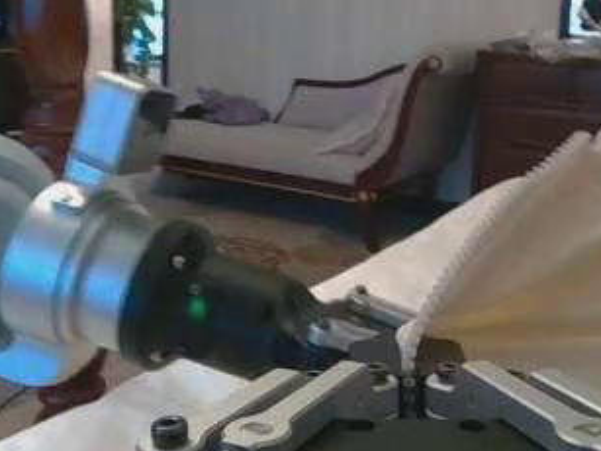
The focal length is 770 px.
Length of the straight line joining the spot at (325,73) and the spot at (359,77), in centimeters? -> 20.7 centimeters
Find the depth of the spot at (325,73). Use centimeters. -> 413.2 centimeters
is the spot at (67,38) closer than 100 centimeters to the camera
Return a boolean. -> True
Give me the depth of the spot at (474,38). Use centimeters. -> 364.7 centimeters
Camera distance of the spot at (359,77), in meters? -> 4.025 meters
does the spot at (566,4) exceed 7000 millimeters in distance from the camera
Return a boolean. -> False
